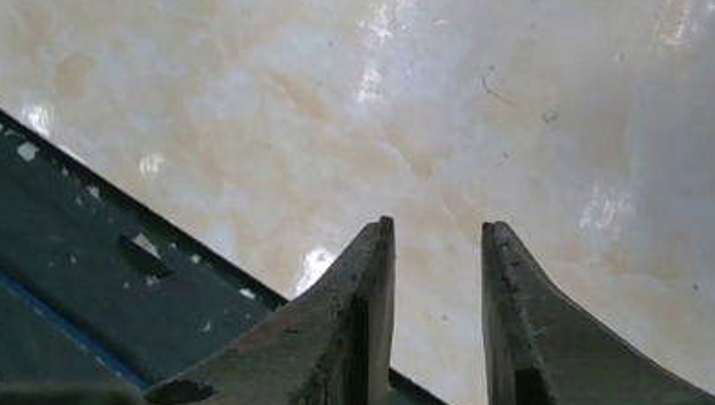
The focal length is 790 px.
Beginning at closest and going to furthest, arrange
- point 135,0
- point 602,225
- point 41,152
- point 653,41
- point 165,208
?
point 653,41 < point 602,225 < point 135,0 < point 165,208 < point 41,152

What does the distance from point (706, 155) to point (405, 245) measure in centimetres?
8.7

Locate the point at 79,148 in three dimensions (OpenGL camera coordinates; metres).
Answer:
(-0.097, 0.020, -0.290)

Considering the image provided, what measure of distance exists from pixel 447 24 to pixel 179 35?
93 millimetres

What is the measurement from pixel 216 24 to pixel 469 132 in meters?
0.087

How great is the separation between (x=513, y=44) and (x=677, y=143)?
0.149 ft

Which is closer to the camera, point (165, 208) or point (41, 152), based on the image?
point (165, 208)

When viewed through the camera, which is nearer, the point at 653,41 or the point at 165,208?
the point at 653,41

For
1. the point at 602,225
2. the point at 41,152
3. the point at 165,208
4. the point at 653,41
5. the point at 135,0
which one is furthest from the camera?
the point at 41,152

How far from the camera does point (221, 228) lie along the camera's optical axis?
10.32 inches

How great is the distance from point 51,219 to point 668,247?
0.741ft

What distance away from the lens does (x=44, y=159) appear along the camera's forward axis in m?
0.302

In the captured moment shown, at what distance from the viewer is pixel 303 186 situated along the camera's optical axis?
9.36 inches

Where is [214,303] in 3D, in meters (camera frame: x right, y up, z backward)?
(-0.046, -0.033, -0.273)

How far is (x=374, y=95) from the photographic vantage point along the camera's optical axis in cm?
21.3

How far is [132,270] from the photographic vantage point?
11.49 inches

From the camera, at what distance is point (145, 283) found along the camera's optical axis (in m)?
0.290

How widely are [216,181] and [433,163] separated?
0.262 ft

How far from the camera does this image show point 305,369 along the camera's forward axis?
8.4 centimetres

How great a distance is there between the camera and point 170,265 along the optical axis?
0.280 metres

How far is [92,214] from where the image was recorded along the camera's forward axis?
295 mm

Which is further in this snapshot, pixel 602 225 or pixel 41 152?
pixel 41 152

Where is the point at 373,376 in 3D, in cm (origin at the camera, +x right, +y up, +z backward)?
(0.3, -2.6, -12.1)
